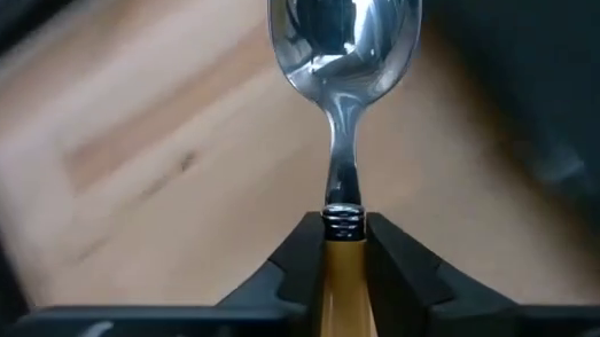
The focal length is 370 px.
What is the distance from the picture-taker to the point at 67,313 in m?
0.036

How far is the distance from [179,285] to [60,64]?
0.138 m

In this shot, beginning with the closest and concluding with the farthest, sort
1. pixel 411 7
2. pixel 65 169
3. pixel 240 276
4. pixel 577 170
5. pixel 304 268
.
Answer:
pixel 304 268 → pixel 411 7 → pixel 577 170 → pixel 240 276 → pixel 65 169

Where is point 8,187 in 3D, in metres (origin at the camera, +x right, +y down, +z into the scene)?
(-0.161, 0.010, 0.209)

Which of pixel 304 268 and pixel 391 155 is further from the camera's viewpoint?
pixel 391 155

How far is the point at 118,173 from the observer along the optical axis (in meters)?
0.195

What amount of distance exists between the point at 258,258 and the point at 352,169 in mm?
94

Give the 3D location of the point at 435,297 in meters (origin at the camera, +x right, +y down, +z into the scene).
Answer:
(0.022, 0.021, 0.060)

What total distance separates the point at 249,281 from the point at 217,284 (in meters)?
0.121

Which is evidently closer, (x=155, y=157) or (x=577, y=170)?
(x=577, y=170)

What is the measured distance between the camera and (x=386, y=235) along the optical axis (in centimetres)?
8.7

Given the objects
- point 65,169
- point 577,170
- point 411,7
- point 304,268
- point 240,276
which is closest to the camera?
point 304,268

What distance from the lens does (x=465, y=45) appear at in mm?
158

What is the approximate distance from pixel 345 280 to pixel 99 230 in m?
0.154

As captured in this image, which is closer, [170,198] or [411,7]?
[411,7]

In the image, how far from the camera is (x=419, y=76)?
0.163 metres

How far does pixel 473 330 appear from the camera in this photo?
46mm

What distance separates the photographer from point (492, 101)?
154mm

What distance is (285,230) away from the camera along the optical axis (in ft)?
0.570

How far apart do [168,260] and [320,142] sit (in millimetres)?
95

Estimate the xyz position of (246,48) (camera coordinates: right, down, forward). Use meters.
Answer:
(-0.026, -0.059, 0.184)

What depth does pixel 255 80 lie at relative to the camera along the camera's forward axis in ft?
0.596

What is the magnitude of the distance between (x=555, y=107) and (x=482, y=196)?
0.047m
